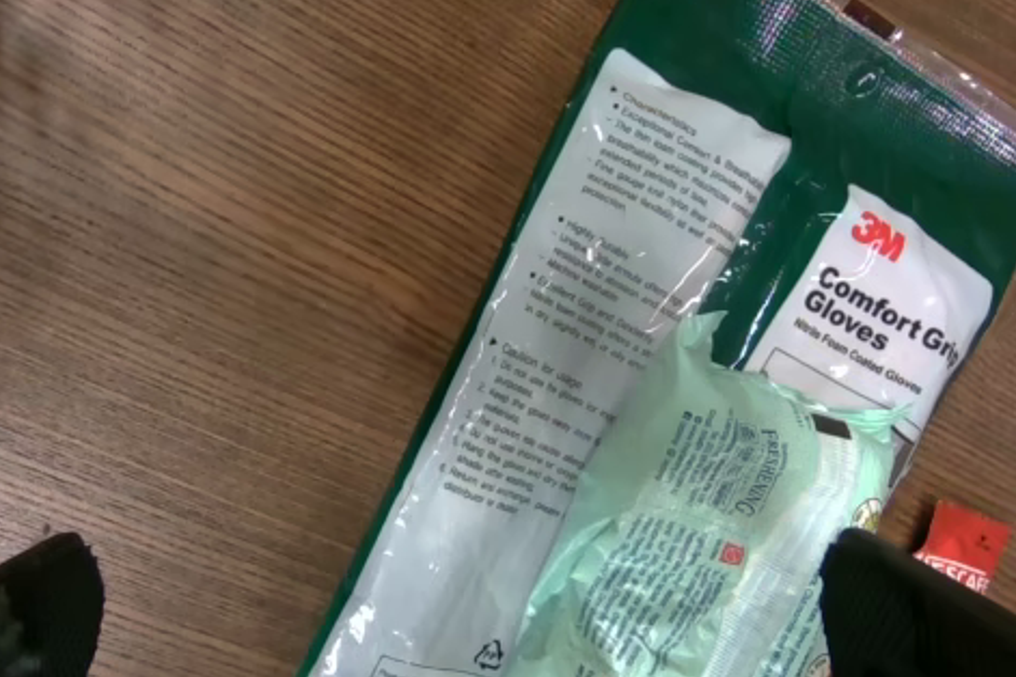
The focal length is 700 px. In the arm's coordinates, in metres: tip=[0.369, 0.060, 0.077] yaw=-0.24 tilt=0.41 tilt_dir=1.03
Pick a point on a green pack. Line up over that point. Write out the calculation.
Green pack: pixel (792, 182)
Going straight down, the gripper lands at: (422, 441)
Error right in the picture ≈ 0.092 m
Error up in the picture ≈ 0.065 m
Picture right, in the arm's axes = (cos(yaw), sin(yaw)) = (cos(-0.24), sin(-0.24)) = (0.971, -0.238)
Picture up, in the arm's axes = (-sin(yaw), cos(yaw)) = (0.238, 0.971)
Move = error right × picture right + error up × picture up = 0.092 × (0.971, -0.238) + 0.065 × (0.238, 0.971) = (0.105, 0.041) m
Goal = tip + move = (0.369, 0.060) + (0.105, 0.041) = (0.474, 0.101) m
Length of the move = √(0.105² + 0.041²) = 0.113 m
Lined up already (within 0.02 m)? 0.113 ≥ 0.02, so no
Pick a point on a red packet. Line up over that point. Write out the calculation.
Red packet: pixel (965, 546)
Going straight down, the gripper lands at: (422, 441)
Error right in the picture ≈ 0.157 m
Error up in the picture ≈ -0.037 m
Picture right, in the arm's axes = (cos(yaw), sin(yaw)) = (cos(-0.24), sin(-0.24)) = (0.971, -0.238)
Picture up, in the arm's axes = (-sin(yaw), cos(yaw)) = (0.238, 0.971)
Move = error right × picture right + error up × picture up = 0.157 × (0.971, -0.238) + (-0.037) × (0.238, 0.971) = (0.144, -0.073) m
Goal = tip + move = (0.369, 0.060) + (0.144, -0.073) = (0.513, -0.013) m
Length of the move = √(0.144² + (-0.073)²) = 0.161 m
Lined up already (within 0.02 m)? 0.161 ≥ 0.02, so no
